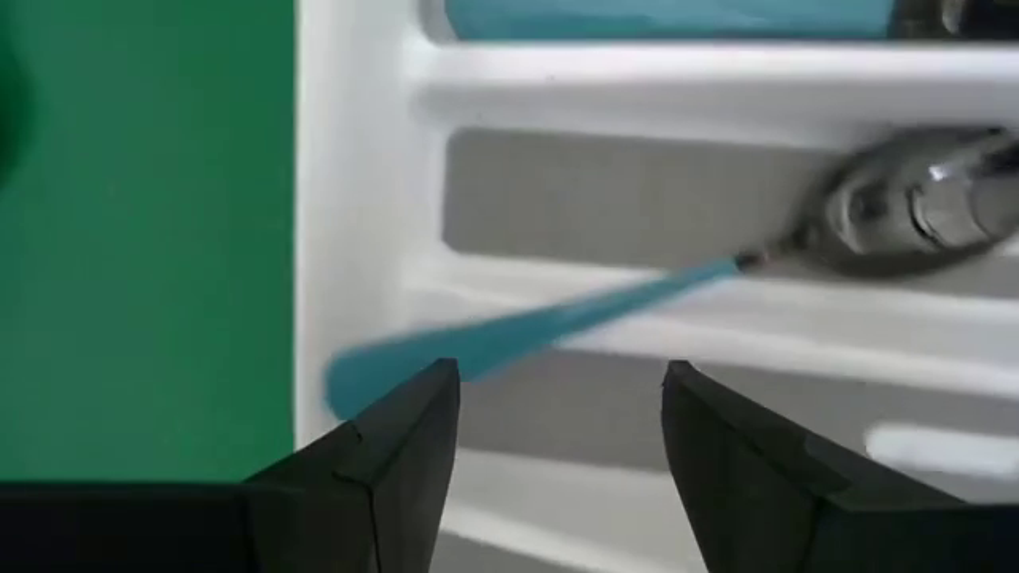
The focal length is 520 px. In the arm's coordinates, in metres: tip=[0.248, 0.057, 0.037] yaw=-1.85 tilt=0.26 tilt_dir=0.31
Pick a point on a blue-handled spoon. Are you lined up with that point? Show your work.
Blue-handled spoon: at (526, 325)
Spot straight below the gripper: (567, 337)
Error right in the image ≈ -0.011 m
Error up in the image ≈ 0.003 m
Image right, in the arm's axes = (cos(yaw), sin(yaw)) = (cos(-1.85), sin(-1.85)) = (-0.276, -0.961)
Image up, in the arm's axes = (-sin(yaw), cos(yaw)) = (0.961, -0.276)
Move = error right × image right + error up × image up = -0.011 × (-0.276, -0.961) + 0.003 × (0.961, -0.276) = (0.006, 0.010) m
Target = tip + move = (0.248, 0.057) + (0.006, 0.010) = (0.254, 0.067) m
Distance to move = √(0.006² + 0.010²) = 0.012 m
Lined up (within 0.02 m)? 0.012 < 0.02, so yes
